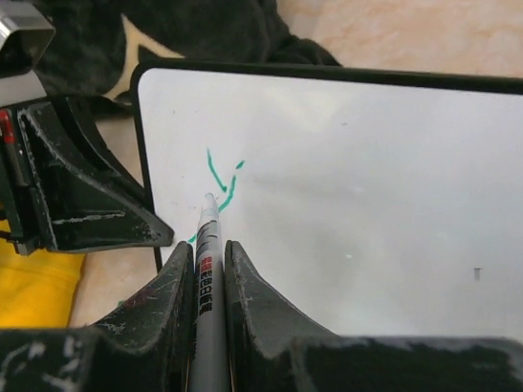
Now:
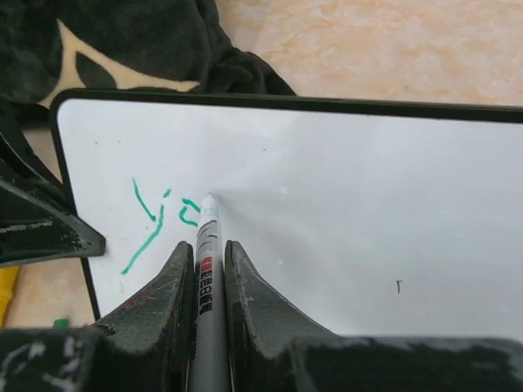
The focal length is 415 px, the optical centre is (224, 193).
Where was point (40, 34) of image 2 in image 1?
[106, 30]
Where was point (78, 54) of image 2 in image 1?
[141, 47]
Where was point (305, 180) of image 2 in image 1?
[371, 167]
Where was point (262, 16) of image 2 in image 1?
[321, 2]
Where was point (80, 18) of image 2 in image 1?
[143, 12]
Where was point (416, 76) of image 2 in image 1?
[489, 57]
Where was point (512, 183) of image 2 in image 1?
out of view
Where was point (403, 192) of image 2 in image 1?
[477, 180]
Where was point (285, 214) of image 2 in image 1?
[350, 202]
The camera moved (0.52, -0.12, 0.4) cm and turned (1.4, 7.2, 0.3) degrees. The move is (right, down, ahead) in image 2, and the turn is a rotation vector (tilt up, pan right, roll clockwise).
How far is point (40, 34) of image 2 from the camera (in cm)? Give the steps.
Same point in image 1: (106, 30)
Lens distortion: small
With the camera's turn undone = (106, 30) rotated by (-1.4, -7.2, -0.3) degrees = (48, 35)
Disparity in x = 48 - 40 = 8 px, too small to triangulate
Depth: about 36.0 cm
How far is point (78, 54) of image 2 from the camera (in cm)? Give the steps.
Same point in image 1: (141, 47)
Lens distortion: small
With the camera's turn undone = (141, 47) rotated by (-1.4, -7.2, -0.3) degrees = (85, 54)
Disparity in x = 85 - 78 = 7 px, too small to triangulate
Depth: about 37.2 cm
